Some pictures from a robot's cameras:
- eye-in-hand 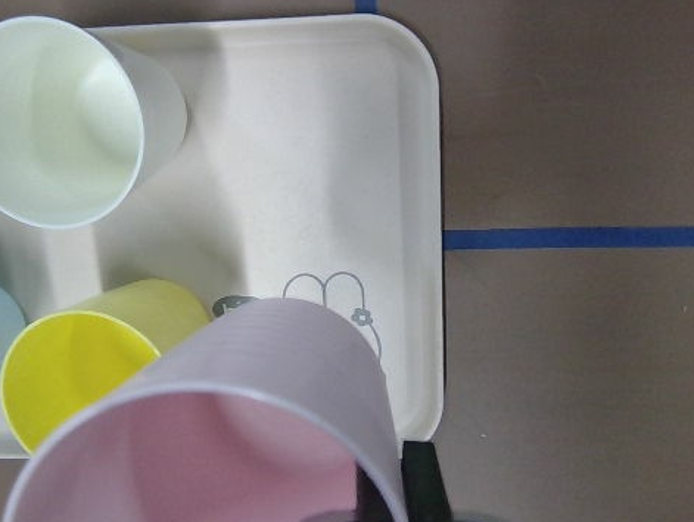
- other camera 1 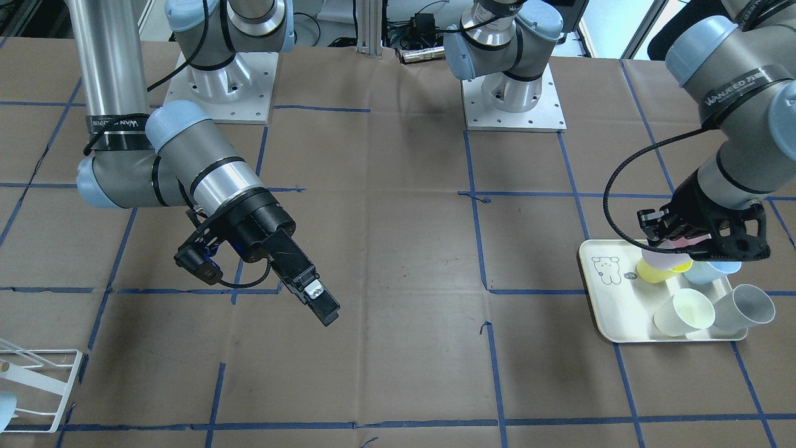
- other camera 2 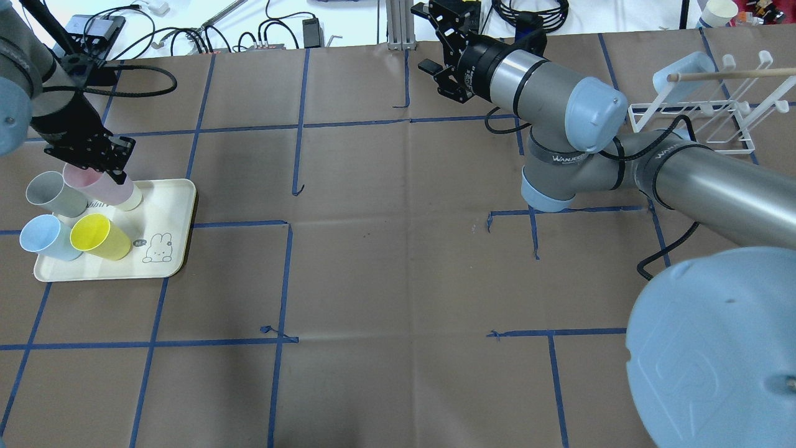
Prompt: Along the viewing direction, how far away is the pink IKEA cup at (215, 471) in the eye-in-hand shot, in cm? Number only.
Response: 18.7

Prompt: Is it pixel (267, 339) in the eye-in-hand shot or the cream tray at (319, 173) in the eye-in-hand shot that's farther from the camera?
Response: cream tray at (319, 173) in the eye-in-hand shot

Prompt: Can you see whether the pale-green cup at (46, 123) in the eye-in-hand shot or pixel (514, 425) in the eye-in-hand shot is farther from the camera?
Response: pixel (514, 425) in the eye-in-hand shot

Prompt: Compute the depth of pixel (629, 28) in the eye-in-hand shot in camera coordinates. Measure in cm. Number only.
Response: 30.3

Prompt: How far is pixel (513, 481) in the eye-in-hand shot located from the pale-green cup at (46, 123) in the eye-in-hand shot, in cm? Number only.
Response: 29.2

